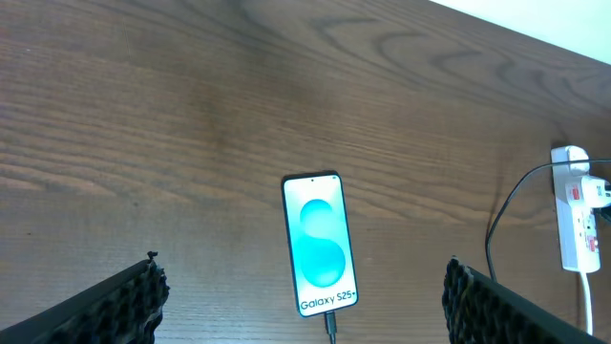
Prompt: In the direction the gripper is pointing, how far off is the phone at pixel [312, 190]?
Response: about 251 millimeters

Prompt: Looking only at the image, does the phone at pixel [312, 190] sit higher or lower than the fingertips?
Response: higher

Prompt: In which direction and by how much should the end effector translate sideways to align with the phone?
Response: right: 5 millimeters

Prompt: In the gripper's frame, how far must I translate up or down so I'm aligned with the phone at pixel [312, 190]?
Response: down: 110 millimeters

